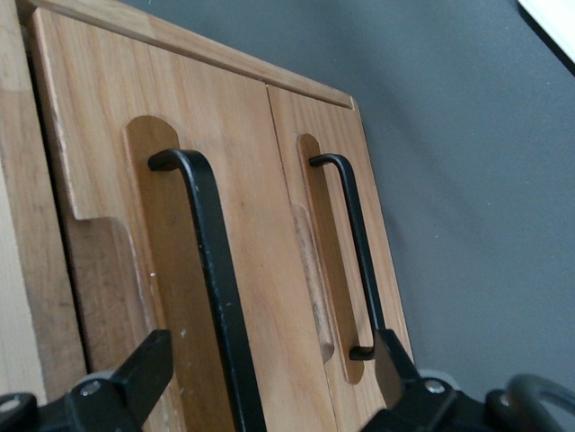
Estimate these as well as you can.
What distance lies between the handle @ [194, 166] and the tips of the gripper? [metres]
0.081m

